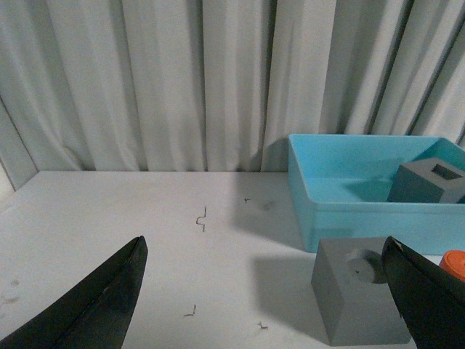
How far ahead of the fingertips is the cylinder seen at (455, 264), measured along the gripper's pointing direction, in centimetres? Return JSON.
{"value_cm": 15.3}
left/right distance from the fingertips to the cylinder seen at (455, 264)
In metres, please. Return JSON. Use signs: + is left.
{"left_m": -0.241}
